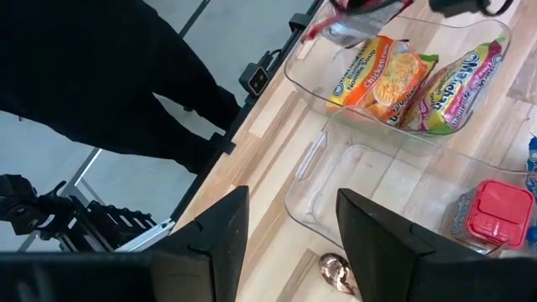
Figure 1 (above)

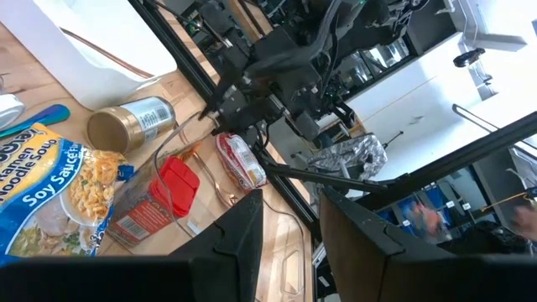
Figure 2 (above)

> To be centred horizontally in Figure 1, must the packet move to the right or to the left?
Left.
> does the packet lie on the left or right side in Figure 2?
Left.
